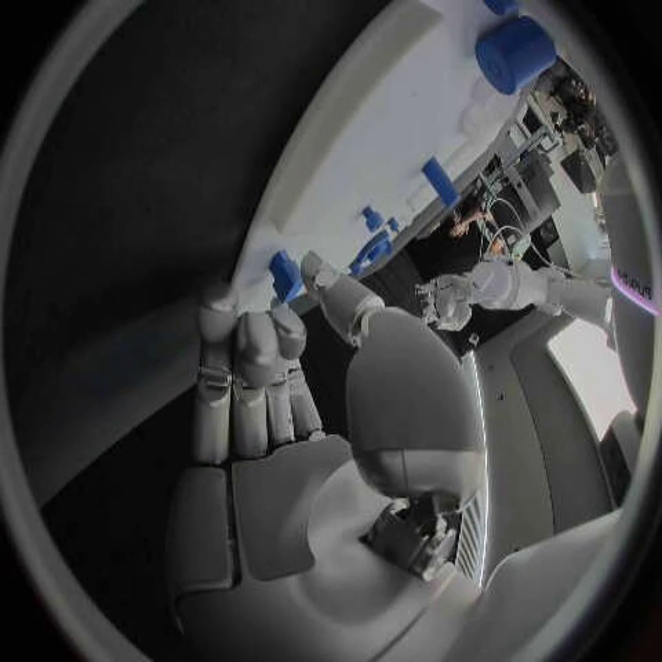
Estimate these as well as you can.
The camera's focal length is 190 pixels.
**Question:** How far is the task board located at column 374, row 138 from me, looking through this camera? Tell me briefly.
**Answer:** The task board located at column 374, row 138 lies at roughly 63 millimetres from the camera.

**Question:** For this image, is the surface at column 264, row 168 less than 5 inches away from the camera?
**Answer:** yes

